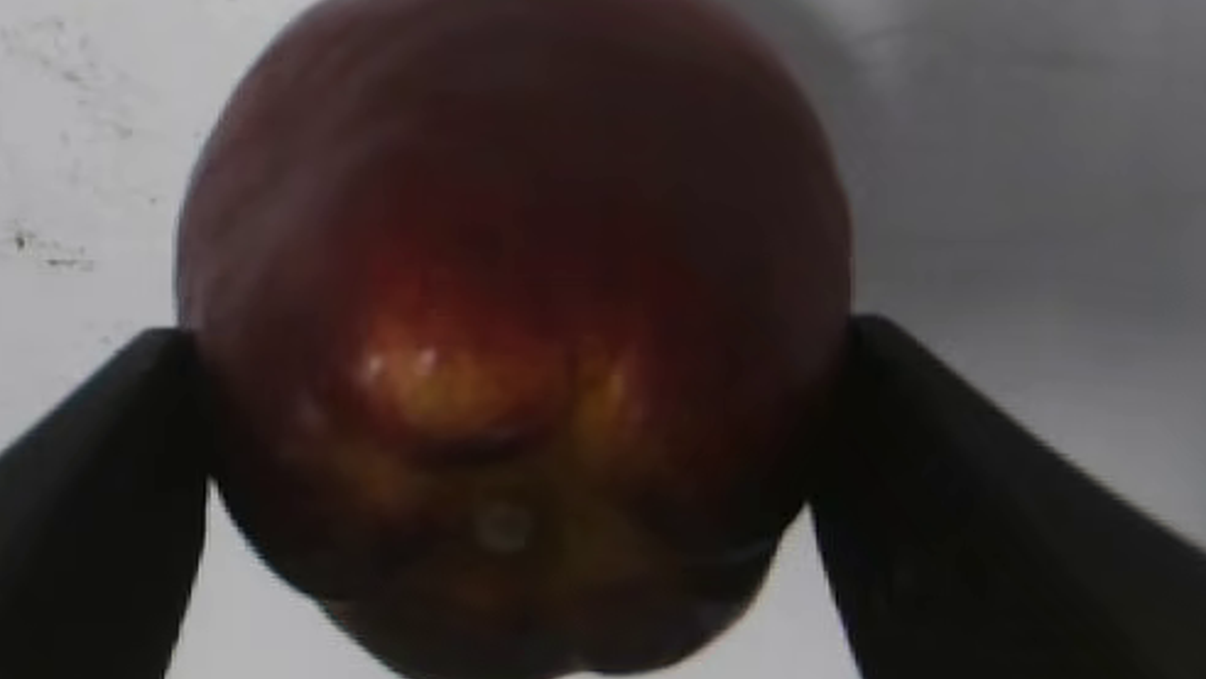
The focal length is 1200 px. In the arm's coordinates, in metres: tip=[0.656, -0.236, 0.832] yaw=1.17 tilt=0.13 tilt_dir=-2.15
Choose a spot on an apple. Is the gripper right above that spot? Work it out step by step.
Apple: pixel (513, 295)
Going straight down, the gripper lands at: (518, 426)
Gap right in the picture ≈ 0.001 m
Gap up in the picture ≈ 0.023 m
Picture right, in the arm's axes = (cos(yaw), sin(yaw)) = (cos(1.17), sin(1.17)) = (0.390, 0.921)
Picture up, in the arm's axes = (-sin(yaw), cos(yaw)) = (-0.921, 0.390)
Move = gap right * picture right + gap up * picture up = 0.001 * (0.390, 0.921) + 0.023 * (-0.921, 0.390) = (-0.021, 0.010) m
Target = tip + move = (0.656, -0.236) + (-0.021, 0.010) = (0.635, -0.226) m
Length of the move = sqrt((-0.021)^2 + 0.010^2) = 0.023 m
Lined up (within 0.02 m)? 0.023 >= 0.02, so no
